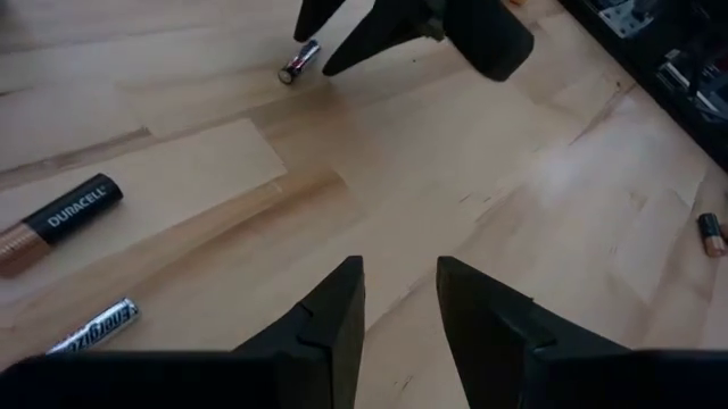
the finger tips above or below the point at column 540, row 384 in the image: Above.
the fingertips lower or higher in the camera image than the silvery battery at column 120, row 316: Higher.
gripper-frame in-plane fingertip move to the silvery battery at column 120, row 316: 102 mm to the left; 29 mm down.
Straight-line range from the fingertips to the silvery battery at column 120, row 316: 108 mm.
